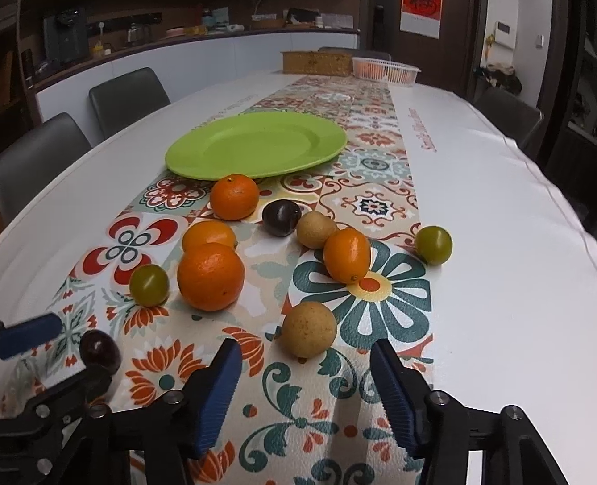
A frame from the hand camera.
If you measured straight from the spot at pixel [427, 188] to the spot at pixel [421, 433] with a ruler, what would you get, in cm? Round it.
About 26 cm.
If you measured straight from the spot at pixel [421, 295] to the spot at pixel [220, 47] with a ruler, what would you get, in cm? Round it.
About 200 cm.
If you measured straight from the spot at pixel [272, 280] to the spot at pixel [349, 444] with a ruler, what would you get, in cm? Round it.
About 11 cm.
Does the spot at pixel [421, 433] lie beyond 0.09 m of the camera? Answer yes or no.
No.
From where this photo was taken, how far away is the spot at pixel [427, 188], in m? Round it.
About 0.27 m.
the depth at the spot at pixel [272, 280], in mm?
About 175 mm.
